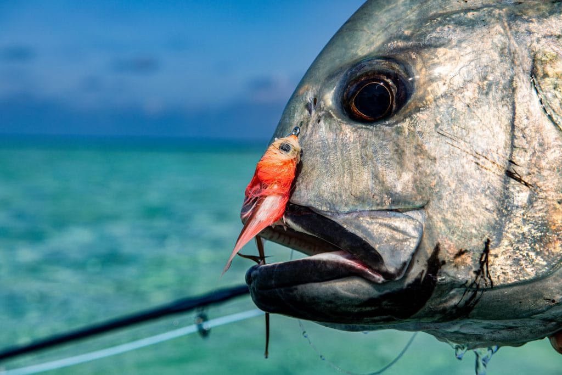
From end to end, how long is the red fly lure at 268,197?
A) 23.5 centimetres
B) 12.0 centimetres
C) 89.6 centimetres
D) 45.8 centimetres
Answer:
B
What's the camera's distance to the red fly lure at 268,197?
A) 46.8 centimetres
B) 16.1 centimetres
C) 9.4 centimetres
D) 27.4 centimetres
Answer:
A
